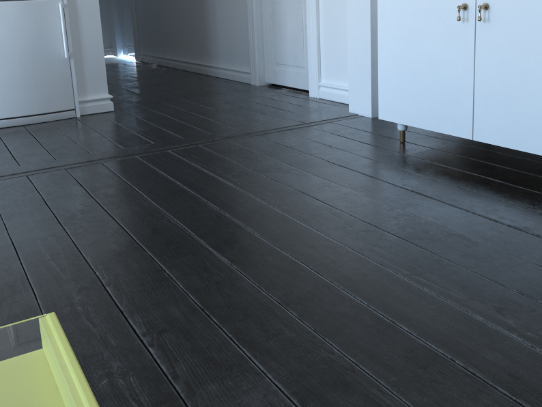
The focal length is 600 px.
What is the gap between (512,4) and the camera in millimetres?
2213

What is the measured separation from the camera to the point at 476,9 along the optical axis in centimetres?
236

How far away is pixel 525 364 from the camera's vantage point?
1.28m

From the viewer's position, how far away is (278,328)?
1.45 metres

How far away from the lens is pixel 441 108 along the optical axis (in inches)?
104

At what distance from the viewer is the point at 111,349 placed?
1.39m

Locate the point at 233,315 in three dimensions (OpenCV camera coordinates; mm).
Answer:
(-91, 269, 1512)

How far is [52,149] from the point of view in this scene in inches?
127

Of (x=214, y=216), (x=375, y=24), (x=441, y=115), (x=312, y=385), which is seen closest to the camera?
(x=312, y=385)

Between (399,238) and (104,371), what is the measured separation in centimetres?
98

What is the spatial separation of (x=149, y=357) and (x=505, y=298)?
0.87 metres

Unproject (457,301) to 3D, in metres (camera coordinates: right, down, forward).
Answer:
(0.46, 0.24, 1.53)

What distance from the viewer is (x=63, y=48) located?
12.9 ft

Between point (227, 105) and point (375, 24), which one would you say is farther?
point (227, 105)

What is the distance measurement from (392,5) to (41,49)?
2.36 meters

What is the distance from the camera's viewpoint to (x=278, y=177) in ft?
8.41

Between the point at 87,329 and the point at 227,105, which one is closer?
the point at 87,329

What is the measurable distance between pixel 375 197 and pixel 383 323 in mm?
898

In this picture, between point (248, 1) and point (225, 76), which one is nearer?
point (248, 1)

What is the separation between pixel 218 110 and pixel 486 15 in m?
2.17

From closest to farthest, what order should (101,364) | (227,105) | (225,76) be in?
(101,364)
(227,105)
(225,76)

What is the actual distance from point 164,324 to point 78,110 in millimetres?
2982

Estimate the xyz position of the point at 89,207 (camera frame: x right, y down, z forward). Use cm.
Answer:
(-70, 1, 232)
